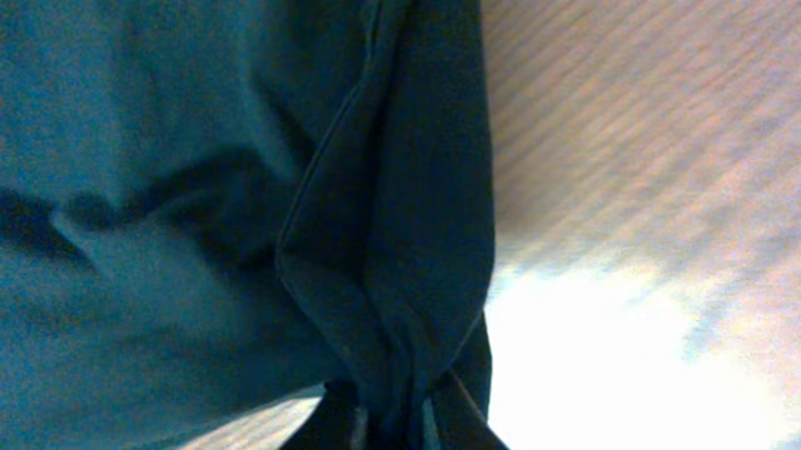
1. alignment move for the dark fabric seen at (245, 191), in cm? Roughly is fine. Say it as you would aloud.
six centimetres to the left / two centimetres up
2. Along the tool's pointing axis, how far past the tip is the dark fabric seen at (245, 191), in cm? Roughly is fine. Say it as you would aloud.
seven centimetres
